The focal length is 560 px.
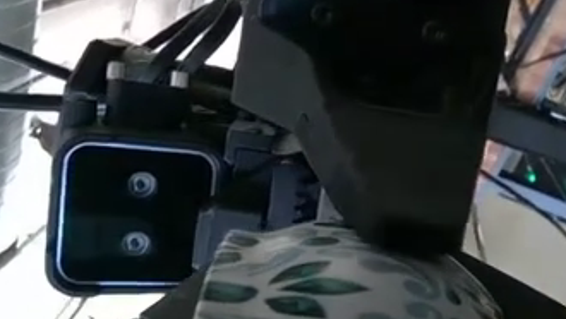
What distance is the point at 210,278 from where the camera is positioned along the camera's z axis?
81 millimetres

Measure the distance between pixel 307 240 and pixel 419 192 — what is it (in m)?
0.02

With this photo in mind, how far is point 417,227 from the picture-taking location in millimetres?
84

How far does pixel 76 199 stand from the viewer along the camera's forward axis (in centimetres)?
14.8

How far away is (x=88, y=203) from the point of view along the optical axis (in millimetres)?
149

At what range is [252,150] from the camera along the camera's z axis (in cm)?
14.8

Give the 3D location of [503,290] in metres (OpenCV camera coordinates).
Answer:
(0.033, 0.020, 0.081)

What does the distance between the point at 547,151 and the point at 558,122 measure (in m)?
0.03

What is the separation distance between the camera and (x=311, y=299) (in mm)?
73

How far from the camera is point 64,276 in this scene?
149 mm

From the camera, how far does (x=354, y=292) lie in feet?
0.24

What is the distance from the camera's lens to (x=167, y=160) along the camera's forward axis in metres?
0.15

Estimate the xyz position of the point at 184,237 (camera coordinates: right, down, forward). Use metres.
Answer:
(-0.027, 0.022, 0.156)

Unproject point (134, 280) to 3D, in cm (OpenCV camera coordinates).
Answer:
(-4.1, 3.4, 15.5)
